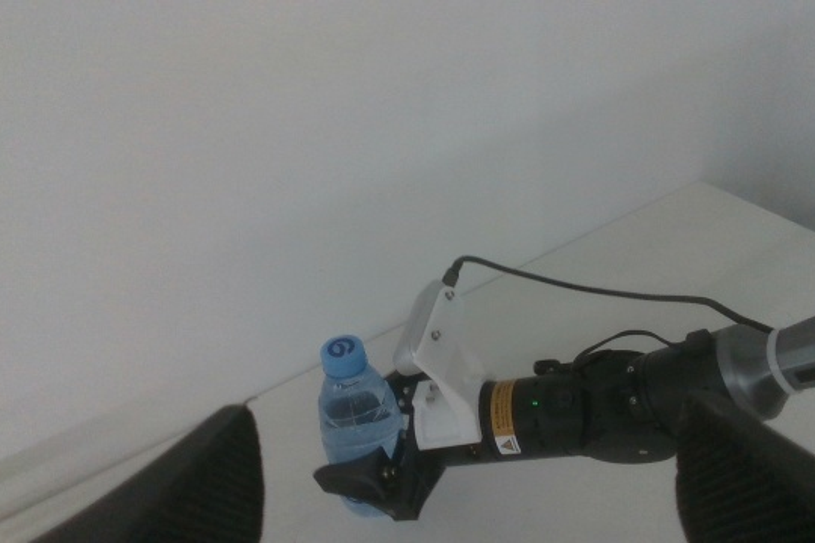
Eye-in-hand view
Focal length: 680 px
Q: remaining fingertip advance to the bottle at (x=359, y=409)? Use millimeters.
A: 315 millimeters
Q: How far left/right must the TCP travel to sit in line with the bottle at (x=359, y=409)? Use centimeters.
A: 7 centimeters to the left
